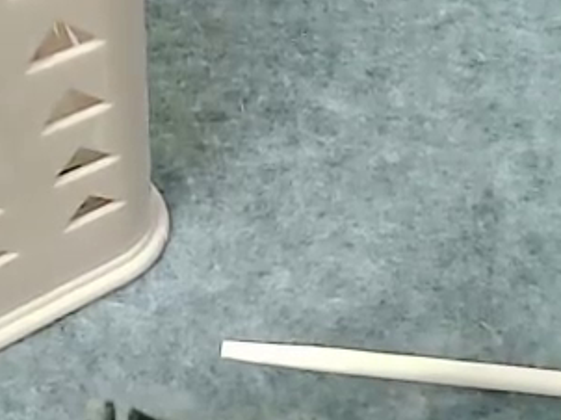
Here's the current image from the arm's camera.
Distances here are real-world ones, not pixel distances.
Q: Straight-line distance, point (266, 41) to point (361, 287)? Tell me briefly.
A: Best guess: 72 mm.
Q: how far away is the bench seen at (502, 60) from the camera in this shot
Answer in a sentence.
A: The camera is 226 mm from the bench seen at (502, 60).
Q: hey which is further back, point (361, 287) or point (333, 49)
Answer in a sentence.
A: That would be point (333, 49).
